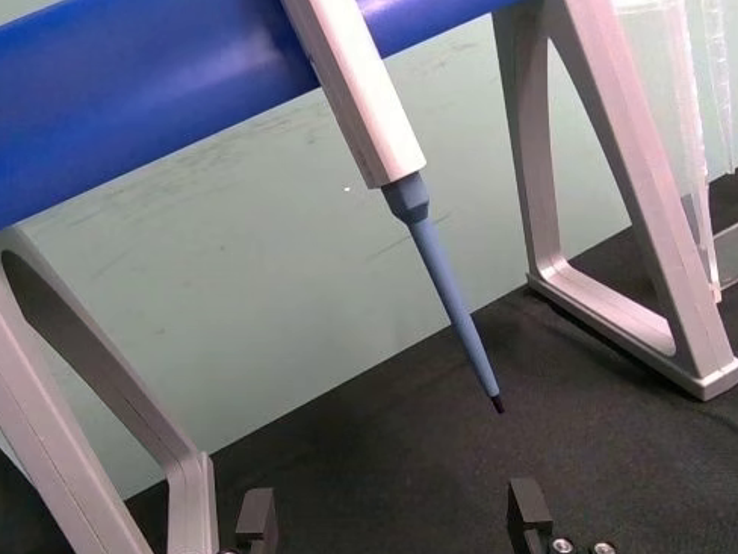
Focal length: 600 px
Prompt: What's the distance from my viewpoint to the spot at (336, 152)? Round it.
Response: 66 cm

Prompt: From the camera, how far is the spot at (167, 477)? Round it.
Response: 37 cm

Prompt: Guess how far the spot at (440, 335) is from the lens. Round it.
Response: 42 cm

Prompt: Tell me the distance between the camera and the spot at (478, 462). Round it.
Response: 31 cm

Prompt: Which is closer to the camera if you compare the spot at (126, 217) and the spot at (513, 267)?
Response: the spot at (126, 217)

